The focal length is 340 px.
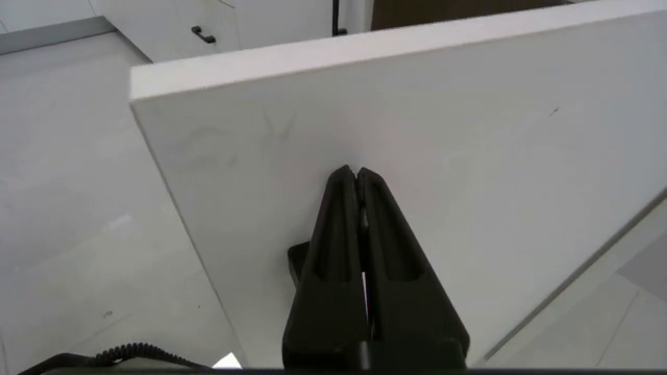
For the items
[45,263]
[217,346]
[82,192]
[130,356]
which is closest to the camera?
[130,356]

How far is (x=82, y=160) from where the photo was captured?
1.138 m

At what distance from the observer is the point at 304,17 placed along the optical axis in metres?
0.579

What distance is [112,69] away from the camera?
1.564m

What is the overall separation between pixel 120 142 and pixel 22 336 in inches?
26.67

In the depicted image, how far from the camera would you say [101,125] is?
127.3 cm

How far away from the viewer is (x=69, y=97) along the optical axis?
140.6cm

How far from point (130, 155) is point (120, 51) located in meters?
0.864

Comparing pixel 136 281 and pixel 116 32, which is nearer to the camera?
pixel 136 281

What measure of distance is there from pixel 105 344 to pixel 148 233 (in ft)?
0.964

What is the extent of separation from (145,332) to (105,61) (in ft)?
4.670

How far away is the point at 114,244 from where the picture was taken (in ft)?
3.013

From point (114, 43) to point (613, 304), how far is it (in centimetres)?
227.4

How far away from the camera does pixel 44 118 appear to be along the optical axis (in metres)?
1.303

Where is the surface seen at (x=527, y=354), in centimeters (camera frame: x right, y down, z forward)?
(41.6, 35.7, 72.8)

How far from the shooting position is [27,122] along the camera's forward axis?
1.288m

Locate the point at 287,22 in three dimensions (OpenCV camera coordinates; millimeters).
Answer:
(-87, -310, 635)

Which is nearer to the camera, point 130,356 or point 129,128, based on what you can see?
point 130,356

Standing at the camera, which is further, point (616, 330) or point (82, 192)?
point (82, 192)

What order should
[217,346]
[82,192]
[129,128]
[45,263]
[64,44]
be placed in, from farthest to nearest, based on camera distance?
[64,44] → [129,128] → [82,192] → [45,263] → [217,346]

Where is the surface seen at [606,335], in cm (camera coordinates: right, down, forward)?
(59.0, 32.0, 73.7)

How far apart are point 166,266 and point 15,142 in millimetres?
861

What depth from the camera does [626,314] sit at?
77.0 centimetres
